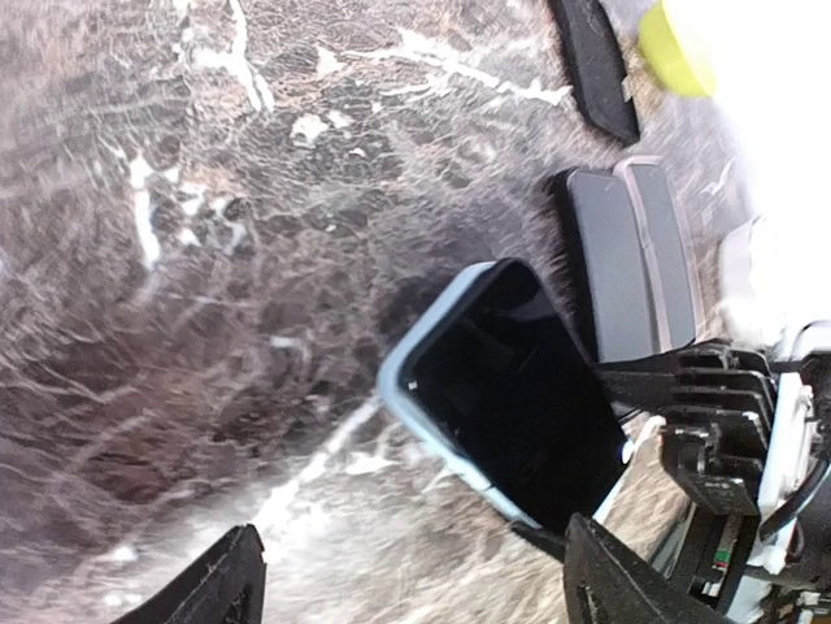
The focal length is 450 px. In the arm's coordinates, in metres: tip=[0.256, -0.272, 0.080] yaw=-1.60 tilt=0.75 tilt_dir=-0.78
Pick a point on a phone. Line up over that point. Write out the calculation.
Phone: pixel (491, 382)
Going straight down, the gripper lands at: (311, 483)
Error right in the image ≈ 0.063 m
Error up in the image ≈ 0.036 m
Image right, in the arm's axes = (cos(yaw), sin(yaw)) = (cos(-1.60), sin(-1.60)) = (-0.029, -1.000)
Image up, in the arm's axes = (-sin(yaw), cos(yaw)) = (1.000, -0.029)
Move = error right × image right + error up × image up = 0.063 × (-0.029, -1.000) + 0.036 × (1.000, -0.029) = (0.034, -0.064) m
New position = tip + move = (0.256, -0.272) + (0.034, -0.064) = (0.290, -0.336) m
Distance to move = √(0.034² + (-0.064)²) = 0.072 m
Lined up before moving (within 0.02 m)? 0.072 ≥ 0.02, so no
